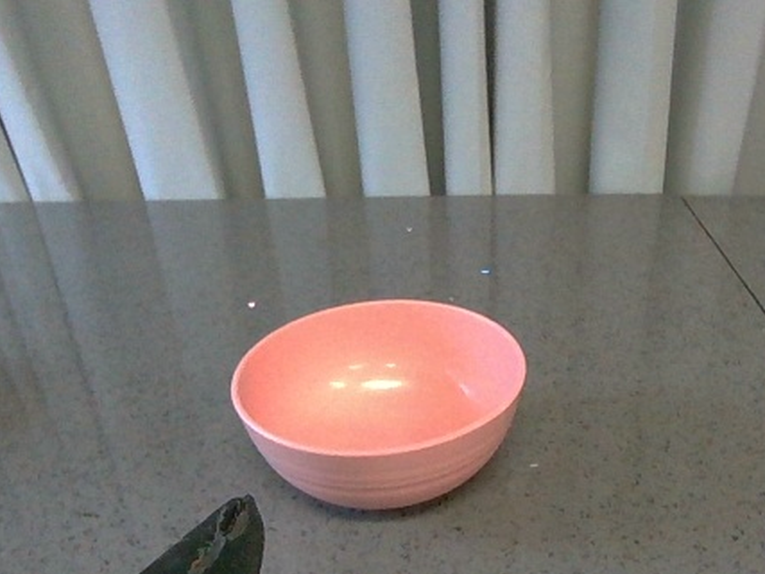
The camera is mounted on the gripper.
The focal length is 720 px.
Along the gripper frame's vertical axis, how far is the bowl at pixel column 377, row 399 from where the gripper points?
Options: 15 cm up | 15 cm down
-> 15 cm down
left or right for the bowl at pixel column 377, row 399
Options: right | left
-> left
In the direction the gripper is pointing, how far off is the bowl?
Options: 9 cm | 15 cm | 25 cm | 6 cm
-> 25 cm
